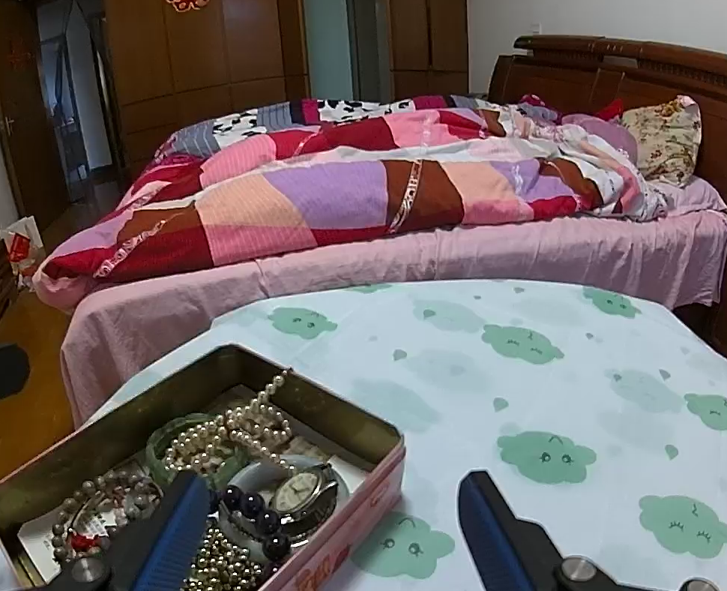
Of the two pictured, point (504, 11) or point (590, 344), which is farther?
point (504, 11)

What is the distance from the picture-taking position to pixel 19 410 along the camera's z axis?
118.0 centimetres

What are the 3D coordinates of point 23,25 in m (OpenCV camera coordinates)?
(-2.594, -2.319, 2.448)

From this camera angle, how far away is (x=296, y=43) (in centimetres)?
275.0

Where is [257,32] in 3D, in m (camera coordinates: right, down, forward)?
(-0.688, -1.872, 2.791)

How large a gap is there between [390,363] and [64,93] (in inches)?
187.21

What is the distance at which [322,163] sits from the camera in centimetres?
101.9

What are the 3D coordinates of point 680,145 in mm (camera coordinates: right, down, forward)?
(1143, -584, 1310)

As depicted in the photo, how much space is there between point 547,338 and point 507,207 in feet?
2.451

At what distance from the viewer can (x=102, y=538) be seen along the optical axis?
0.637 feet

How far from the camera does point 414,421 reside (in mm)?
299

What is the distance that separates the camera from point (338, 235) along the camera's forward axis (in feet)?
3.057

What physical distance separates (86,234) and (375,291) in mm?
752

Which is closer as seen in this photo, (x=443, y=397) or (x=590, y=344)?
(x=443, y=397)

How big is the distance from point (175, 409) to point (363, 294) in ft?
0.721

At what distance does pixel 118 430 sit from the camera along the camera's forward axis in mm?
242

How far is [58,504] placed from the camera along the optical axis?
211 mm

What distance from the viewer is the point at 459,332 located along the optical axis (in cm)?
38.2

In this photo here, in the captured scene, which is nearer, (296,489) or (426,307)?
(296,489)

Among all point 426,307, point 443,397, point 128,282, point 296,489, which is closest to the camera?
point 296,489

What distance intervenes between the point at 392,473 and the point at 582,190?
1162mm

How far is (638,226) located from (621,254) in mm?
146

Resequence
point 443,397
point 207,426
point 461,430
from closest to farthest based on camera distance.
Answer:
point 207,426
point 461,430
point 443,397
